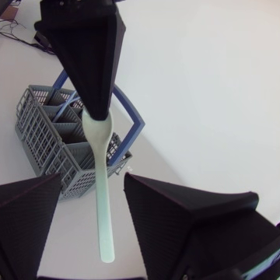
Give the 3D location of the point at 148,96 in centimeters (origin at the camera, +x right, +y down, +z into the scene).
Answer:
(4.6, -20.0, 79.9)

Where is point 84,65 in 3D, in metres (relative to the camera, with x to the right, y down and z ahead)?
(-0.033, -0.046, 0.099)

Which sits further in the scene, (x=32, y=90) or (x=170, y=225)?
(x=32, y=90)

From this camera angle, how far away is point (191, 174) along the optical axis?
0.748 meters

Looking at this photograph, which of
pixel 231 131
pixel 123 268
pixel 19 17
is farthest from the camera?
pixel 19 17

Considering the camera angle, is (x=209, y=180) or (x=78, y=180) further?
(x=209, y=180)

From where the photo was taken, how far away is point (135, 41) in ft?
2.596

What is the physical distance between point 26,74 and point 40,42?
0.561 meters

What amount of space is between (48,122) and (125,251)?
296 mm

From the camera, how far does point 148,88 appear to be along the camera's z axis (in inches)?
31.33

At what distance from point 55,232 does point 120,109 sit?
698mm

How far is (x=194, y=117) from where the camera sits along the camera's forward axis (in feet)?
2.367

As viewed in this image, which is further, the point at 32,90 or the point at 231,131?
the point at 231,131

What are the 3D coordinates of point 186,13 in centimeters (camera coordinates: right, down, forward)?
(26.1, -56.8, 65.3)

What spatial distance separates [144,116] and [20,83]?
21.71 inches

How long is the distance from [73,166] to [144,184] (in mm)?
173

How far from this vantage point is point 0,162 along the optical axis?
25.2 centimetres

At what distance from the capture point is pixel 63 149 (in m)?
0.242

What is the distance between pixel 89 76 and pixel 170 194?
8.2cm

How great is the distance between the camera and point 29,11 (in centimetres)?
116.3

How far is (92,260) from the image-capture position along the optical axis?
0.253 m

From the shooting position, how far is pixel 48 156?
26.4 centimetres

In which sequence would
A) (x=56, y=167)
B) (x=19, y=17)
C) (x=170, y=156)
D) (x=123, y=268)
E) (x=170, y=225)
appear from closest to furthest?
(x=170, y=225) < (x=56, y=167) < (x=123, y=268) < (x=170, y=156) < (x=19, y=17)
